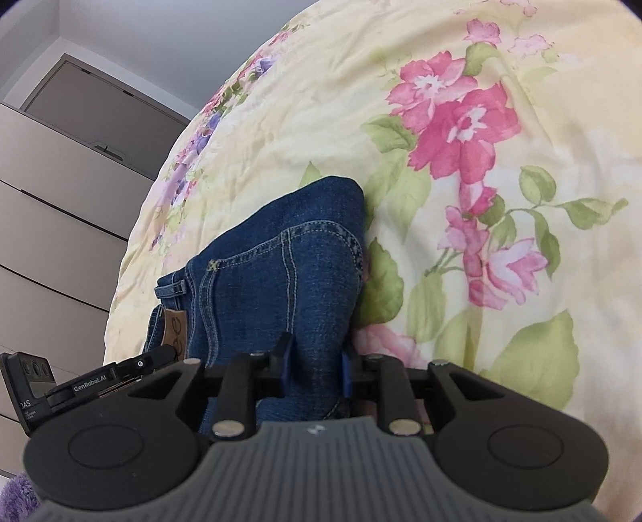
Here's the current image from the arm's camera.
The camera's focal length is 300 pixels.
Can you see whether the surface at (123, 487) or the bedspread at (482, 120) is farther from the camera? bedspread at (482, 120)
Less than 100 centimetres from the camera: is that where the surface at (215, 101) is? Yes
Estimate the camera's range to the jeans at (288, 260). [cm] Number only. 15.2
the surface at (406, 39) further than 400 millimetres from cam No
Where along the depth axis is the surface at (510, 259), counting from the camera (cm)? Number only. 10.7
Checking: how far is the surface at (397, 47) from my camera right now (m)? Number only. 0.202
